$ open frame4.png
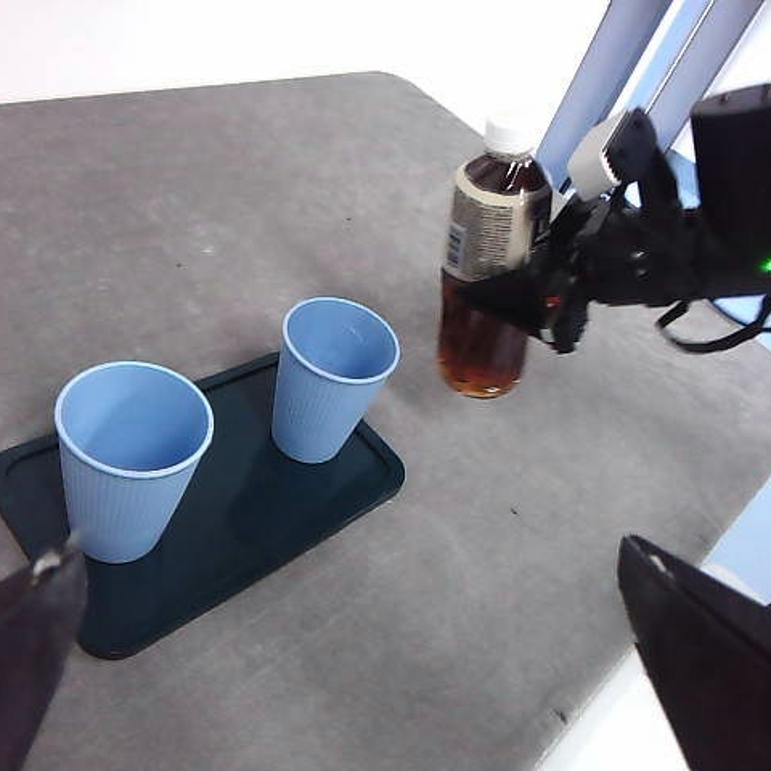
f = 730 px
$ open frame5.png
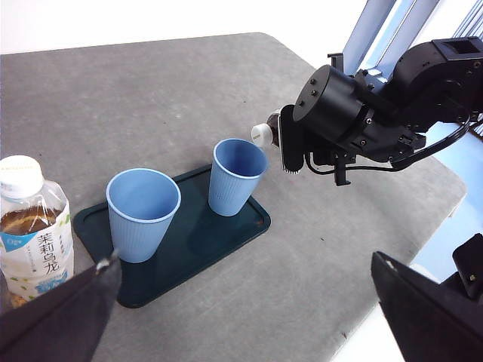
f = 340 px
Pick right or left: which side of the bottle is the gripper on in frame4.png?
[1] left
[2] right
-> [1]
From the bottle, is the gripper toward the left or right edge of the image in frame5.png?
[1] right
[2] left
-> [1]
